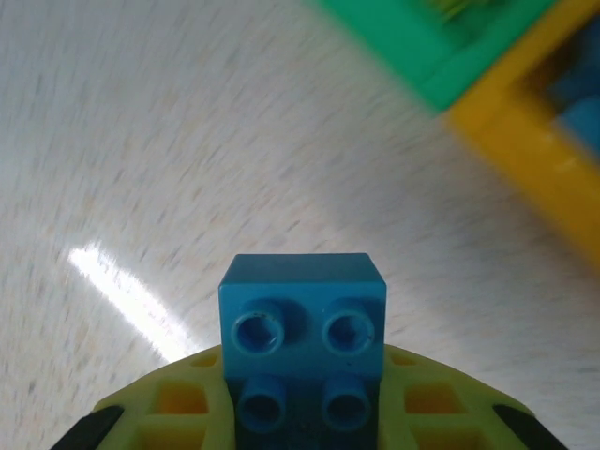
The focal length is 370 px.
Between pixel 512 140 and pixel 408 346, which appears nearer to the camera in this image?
pixel 512 140

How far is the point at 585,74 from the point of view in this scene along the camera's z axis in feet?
0.549

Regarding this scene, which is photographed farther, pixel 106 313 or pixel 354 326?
pixel 106 313

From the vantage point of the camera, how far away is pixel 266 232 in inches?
7.97

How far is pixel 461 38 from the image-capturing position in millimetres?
156

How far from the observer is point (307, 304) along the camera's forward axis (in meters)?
0.068

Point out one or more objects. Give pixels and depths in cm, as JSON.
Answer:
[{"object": "blue lego", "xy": [303, 323], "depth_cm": 6.9}, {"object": "green bin", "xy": [403, 37], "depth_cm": 16.3}, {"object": "desk", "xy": [141, 141], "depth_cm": 20.8}]

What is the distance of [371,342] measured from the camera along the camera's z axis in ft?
0.218

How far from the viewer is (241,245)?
0.667 feet

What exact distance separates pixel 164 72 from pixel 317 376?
19.8cm

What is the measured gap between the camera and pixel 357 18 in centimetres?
16.9

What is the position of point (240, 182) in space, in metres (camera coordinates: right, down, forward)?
(-0.034, -0.026, 0.204)

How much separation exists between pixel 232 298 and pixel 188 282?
0.147 m

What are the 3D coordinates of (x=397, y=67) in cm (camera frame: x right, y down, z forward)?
(4.5, -7.5, 17.0)

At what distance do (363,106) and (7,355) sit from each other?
0.248m

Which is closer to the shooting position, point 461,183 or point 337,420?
point 337,420

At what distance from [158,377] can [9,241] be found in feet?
0.659

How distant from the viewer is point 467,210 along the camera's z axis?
7.70 inches
